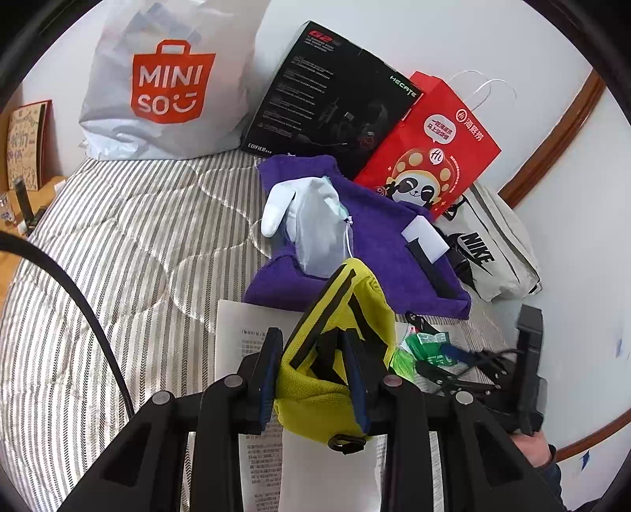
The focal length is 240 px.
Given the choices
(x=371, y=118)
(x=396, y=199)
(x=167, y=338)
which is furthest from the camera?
(x=396, y=199)

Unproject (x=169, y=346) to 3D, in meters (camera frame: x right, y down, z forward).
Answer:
(-0.106, 0.055, 0.152)

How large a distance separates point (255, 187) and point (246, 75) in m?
0.16

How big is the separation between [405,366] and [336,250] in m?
0.15

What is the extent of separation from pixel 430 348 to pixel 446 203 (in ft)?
1.13

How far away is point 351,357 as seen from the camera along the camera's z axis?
3.67 inches

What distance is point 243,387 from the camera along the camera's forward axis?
7.3 centimetres

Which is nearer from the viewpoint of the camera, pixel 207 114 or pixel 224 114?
pixel 207 114

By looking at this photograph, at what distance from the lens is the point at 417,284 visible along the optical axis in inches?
14.02

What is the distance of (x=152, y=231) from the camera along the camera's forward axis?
0.642 ft

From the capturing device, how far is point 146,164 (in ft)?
0.76

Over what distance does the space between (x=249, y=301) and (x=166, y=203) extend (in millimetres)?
145

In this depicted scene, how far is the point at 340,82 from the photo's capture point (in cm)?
26.4

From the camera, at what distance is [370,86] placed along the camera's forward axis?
0.885 feet

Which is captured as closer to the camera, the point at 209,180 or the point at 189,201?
the point at 189,201

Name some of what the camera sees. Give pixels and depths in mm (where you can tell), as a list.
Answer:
- bed (118, 244): 169 mm
- white mesh bag (315, 224)
- yellow mesh pouch (335, 378)
- printed sheets (245, 335): 187 mm

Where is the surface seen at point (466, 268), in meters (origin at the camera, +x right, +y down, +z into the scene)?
(0.347, -0.012, 0.465)

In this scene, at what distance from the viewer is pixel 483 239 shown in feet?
1.47
